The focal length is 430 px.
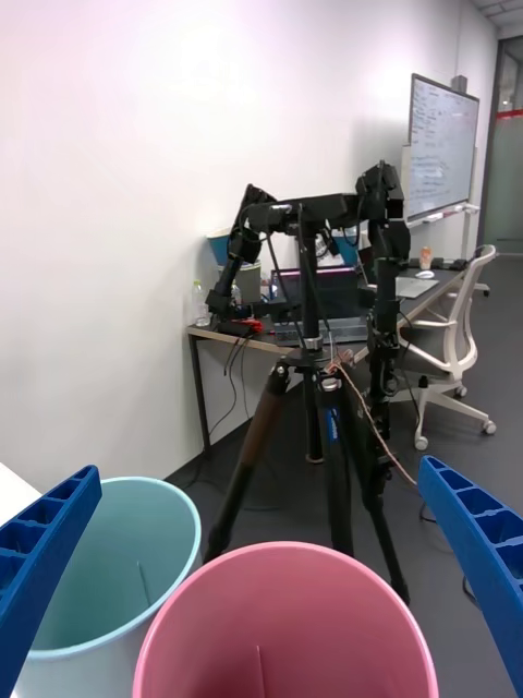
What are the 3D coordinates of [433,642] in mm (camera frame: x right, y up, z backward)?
(517, -854, -1241)

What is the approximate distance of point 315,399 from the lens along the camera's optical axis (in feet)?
2.607

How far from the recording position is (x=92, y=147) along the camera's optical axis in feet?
4.762

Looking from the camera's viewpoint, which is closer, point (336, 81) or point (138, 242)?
point (138, 242)

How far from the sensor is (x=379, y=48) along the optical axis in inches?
112.47

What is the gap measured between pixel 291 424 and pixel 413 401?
2.307 ft

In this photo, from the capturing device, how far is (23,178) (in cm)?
130.5

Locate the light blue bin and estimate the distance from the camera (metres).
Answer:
(116,578), 0.426 metres

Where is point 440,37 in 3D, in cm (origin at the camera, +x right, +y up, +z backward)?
(158.2, 271.6, -364.3)

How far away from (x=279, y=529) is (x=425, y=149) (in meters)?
2.792

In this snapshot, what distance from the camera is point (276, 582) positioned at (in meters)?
0.318

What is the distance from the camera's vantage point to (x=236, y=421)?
2362 mm

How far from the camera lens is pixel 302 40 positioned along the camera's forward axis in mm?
2203

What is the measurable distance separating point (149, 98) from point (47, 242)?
682mm

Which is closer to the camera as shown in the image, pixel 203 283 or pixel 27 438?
pixel 27 438

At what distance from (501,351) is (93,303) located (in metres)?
2.832

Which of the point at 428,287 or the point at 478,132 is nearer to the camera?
the point at 428,287

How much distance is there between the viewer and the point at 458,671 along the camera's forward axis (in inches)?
45.91
